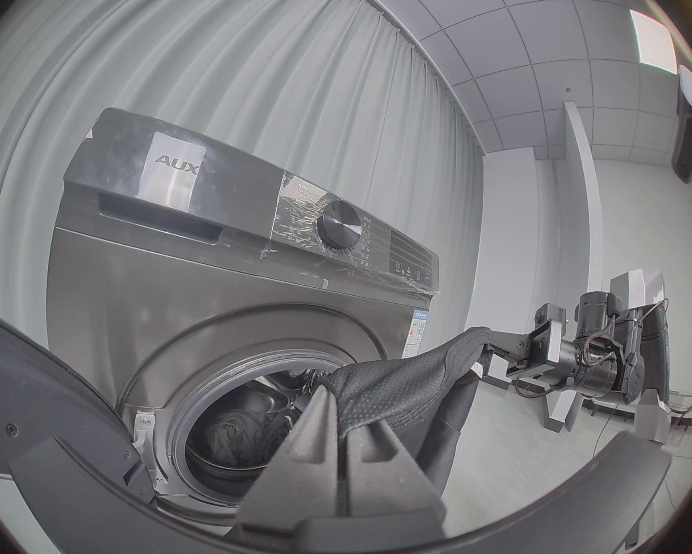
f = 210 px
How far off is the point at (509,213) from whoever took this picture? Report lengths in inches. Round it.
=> Roughly 83 in from the viewpoint.
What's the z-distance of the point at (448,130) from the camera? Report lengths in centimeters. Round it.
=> The depth is 164 cm.
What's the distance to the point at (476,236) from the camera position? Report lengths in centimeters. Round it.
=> It's 223 cm away.
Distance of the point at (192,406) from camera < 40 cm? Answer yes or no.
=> Yes.
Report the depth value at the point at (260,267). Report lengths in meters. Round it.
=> About 0.21 m from the camera.
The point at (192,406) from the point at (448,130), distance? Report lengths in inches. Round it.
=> 97 in or so.
